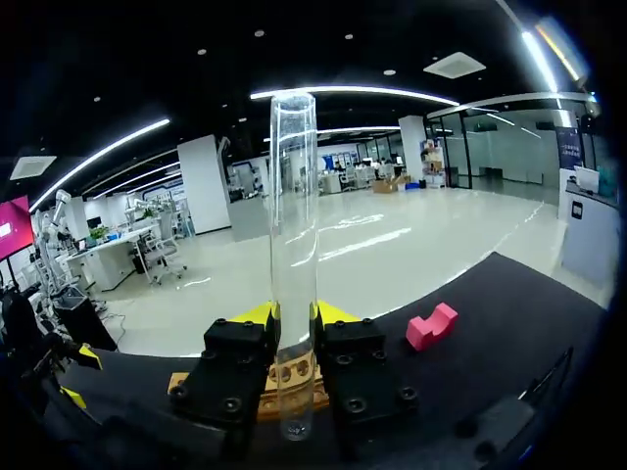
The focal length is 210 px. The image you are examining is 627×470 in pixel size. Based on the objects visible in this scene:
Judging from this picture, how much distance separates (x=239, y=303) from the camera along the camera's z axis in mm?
1855

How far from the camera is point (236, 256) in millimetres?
3089

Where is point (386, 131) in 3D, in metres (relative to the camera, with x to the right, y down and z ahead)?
(2.652, -3.008, 5.559)

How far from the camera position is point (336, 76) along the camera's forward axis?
312.5 centimetres

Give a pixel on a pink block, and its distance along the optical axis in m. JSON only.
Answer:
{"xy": [431, 326], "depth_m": 0.246}

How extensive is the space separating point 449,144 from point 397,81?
2.657 meters

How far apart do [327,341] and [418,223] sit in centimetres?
355.4

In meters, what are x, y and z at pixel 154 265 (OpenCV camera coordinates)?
(-2.444, 0.627, 2.783)

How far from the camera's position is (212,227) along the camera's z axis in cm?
478.8

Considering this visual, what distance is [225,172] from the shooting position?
5.073 metres

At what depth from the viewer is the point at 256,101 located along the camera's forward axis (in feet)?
12.357

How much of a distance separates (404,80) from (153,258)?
5652 mm

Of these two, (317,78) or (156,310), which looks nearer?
(156,310)

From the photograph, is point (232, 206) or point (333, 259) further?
point (232, 206)

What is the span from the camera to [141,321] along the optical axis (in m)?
1.517

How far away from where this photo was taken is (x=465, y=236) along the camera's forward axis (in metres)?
2.218

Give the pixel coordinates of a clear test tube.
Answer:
(292, 225)

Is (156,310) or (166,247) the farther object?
(166,247)

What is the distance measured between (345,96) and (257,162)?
294.2 cm

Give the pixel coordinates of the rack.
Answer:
(266, 385)
